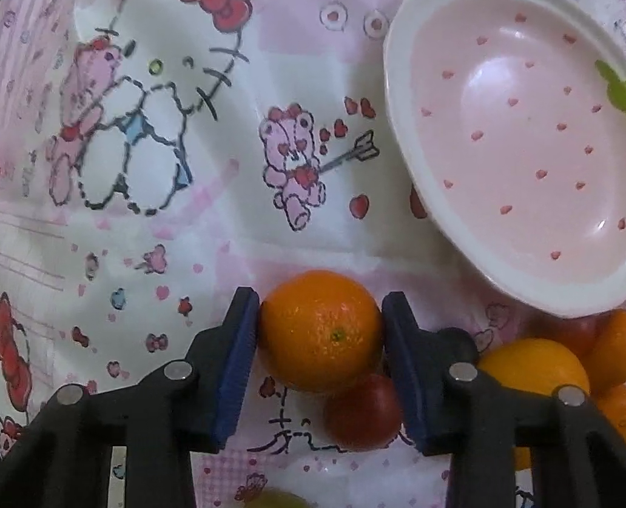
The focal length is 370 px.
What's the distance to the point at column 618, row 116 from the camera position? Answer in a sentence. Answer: Along the camera's viewing axis, the point at column 618, row 116 is 17.1 cm out.
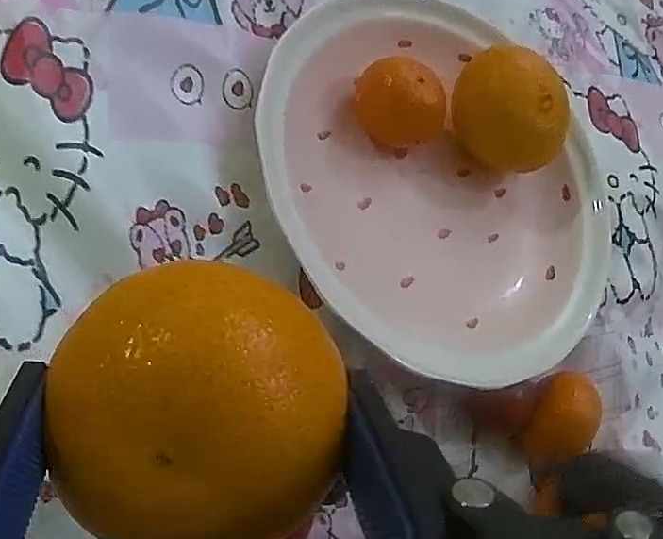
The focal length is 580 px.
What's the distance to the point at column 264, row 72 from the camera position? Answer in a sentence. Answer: Along the camera's viewing axis, the point at column 264, row 72 is 25.1 cm out.
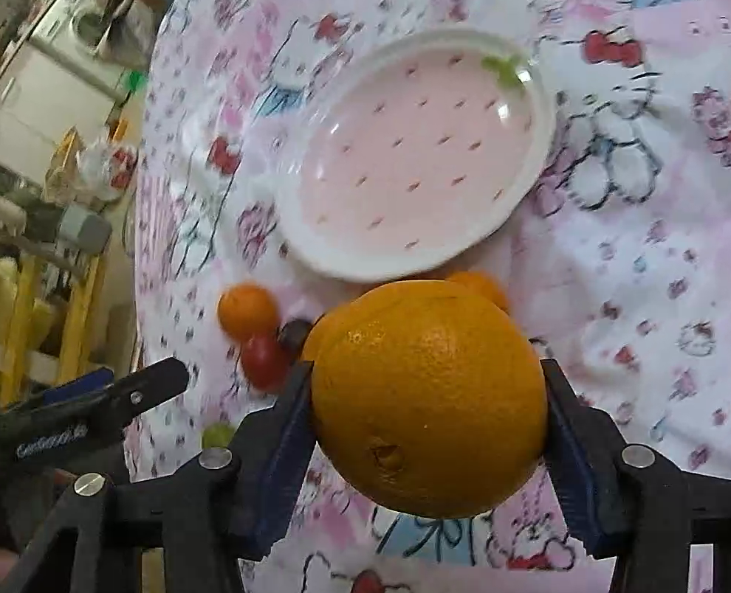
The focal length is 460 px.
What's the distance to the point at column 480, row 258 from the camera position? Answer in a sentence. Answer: Along the camera's viewing axis, the point at column 480, row 258 is 24.7 cm out.
